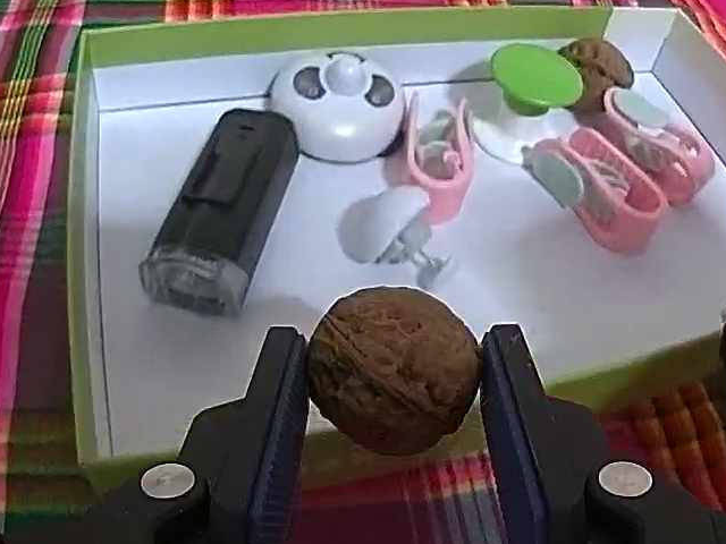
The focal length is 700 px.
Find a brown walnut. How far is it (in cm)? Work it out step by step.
Location: (394, 368)
Edges: (321, 319), (465, 420)
Span in pixels = √((465 - 321)² + (420 - 319)²) = 176 px
Actual span ≈ 2.9 cm
Depth = focal length · actual span / span in pixels = 700 · 2.9 / 176 = 11.5 cm
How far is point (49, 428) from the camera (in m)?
0.15
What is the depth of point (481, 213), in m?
0.23
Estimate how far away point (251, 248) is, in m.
0.18
